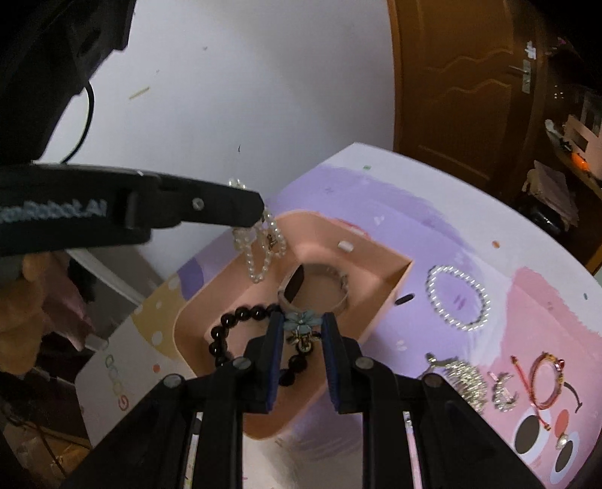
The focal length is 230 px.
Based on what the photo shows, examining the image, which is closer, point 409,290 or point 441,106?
point 409,290

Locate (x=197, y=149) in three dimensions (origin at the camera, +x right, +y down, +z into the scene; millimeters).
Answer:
(-340, -357, 636)

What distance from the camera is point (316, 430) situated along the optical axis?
144mm

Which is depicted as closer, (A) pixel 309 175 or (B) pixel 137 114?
(A) pixel 309 175

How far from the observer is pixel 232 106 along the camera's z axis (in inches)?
24.46

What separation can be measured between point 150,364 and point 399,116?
5.506 ft

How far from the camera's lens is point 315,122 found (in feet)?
2.898

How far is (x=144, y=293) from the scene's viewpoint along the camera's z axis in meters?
0.759

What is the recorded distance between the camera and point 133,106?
0.408 meters

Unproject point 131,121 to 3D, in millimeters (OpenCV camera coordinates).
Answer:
(-484, -392, 433)

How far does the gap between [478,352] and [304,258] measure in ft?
0.673

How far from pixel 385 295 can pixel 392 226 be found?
0.323 feet

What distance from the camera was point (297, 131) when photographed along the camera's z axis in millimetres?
856

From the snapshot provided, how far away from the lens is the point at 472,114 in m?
0.820

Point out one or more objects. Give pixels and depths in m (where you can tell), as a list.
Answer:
- pearl bracelet (260, 248)
- black bead bracelet (233, 327)
- peach-coloured tray (380, 301)
- small blue flower ornament (303, 322): 0.118 m
- metal bangle (320, 286)

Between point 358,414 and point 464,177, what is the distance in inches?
61.18

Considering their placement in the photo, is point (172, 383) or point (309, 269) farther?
point (309, 269)

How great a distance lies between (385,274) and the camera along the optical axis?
204 millimetres
